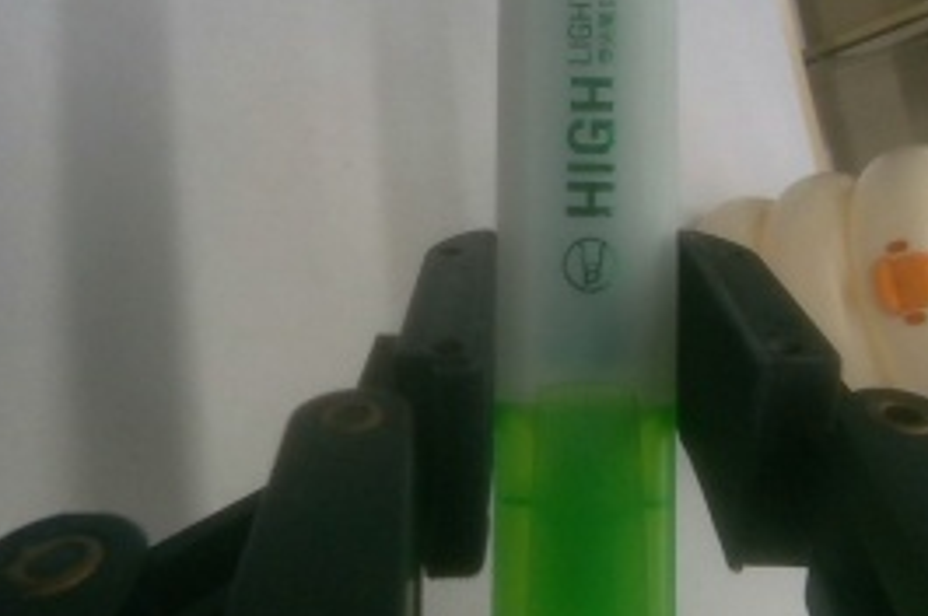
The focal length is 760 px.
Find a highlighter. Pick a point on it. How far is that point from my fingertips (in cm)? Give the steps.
Where the fingertips would meet: pixel (577, 286), depth ≈ 11.2 cm
Highlighter: pixel (586, 29), depth ≈ 8.4 cm
Ahead = object depth - fingertip depth = 8.4 - 11.2 = -2.8 cm
Right of the fingertips ≈ -0.1 cm
Down from the fingertips ≈ -3.0 cm
Straight-line distance = √(ahead² + right² + down²) = √((-2.8)² + (-0.1)² + (-3.0)²) = 4.1 cm
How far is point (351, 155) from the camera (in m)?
0.19
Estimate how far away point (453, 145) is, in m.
0.22
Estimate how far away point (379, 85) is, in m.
0.20
